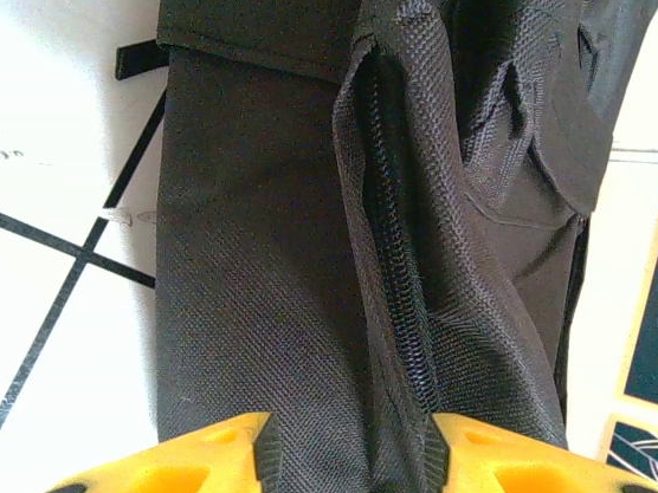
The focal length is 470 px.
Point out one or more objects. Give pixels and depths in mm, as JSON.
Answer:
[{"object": "closed zipper", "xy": [400, 250], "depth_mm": 98}]

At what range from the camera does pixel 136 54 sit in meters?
0.151

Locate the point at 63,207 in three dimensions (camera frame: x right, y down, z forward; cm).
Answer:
(-7.9, -1.2, 14.2)

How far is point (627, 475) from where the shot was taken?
64mm

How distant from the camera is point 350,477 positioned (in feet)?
0.413

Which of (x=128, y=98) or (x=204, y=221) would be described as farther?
(x=128, y=98)

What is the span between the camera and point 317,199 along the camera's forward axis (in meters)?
0.128

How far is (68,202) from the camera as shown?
0.143 m

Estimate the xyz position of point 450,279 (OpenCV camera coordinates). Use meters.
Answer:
(0.025, 0.007, 0.097)

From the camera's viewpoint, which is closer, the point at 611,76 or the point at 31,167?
the point at 31,167

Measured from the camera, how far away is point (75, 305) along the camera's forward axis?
150mm

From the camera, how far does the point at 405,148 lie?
3.63 inches

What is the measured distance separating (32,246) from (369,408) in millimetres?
107

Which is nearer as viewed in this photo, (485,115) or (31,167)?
(485,115)

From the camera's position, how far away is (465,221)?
0.309ft

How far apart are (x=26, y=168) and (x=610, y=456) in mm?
806

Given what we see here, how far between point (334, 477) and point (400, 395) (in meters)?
0.038

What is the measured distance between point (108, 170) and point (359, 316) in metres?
0.093
